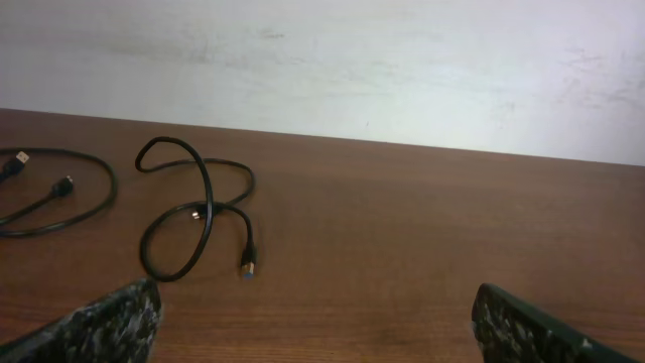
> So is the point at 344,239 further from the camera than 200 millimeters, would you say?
Yes
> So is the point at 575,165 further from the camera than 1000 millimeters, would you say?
No
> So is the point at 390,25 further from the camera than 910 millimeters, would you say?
No
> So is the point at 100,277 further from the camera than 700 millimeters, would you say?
No
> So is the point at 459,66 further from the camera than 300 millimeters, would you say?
Yes
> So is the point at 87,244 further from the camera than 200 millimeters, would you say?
Yes
